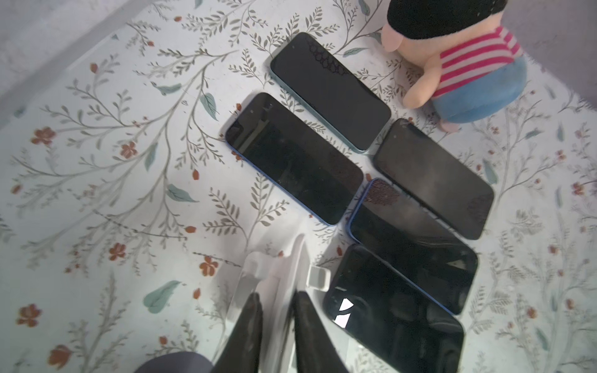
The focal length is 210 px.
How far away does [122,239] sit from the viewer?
0.19m

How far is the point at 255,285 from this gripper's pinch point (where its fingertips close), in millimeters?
105

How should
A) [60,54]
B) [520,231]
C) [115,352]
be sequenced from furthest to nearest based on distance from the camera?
[520,231]
[60,54]
[115,352]

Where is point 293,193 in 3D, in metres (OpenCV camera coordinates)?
(0.013, 0.008, 0.213)

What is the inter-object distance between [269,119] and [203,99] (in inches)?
2.93

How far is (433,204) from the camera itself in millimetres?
234

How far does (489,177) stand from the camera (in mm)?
262

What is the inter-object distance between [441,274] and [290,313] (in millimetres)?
223

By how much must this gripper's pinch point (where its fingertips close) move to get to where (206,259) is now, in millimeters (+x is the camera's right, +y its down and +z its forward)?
(-69, 15, 102)

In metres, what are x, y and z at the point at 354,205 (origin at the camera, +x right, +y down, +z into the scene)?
(0.080, 0.021, 0.228)

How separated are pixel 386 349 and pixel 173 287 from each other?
206 mm

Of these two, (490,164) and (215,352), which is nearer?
(215,352)

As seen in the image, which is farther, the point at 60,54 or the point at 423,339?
the point at 60,54

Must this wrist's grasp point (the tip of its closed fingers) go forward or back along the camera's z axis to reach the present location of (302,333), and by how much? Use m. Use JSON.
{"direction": "back", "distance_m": 0.030}

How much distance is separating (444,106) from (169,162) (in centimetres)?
30.7

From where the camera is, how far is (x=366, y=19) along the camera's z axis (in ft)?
0.94

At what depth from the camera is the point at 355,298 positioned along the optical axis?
0.20 meters

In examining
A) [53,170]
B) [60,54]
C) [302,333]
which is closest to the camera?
[302,333]

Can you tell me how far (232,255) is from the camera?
20.0 centimetres

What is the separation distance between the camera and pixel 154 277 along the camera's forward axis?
18.7 centimetres

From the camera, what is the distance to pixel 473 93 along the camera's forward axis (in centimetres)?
21.5

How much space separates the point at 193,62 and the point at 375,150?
229mm

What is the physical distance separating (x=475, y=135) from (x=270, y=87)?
0.893 feet

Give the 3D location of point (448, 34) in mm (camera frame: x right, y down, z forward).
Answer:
(173, -145, 214)

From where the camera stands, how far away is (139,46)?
0.23m

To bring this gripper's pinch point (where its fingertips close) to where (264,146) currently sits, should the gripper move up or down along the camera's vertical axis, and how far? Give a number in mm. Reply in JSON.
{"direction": "up", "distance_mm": 88}

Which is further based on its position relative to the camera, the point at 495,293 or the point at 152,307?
the point at 495,293
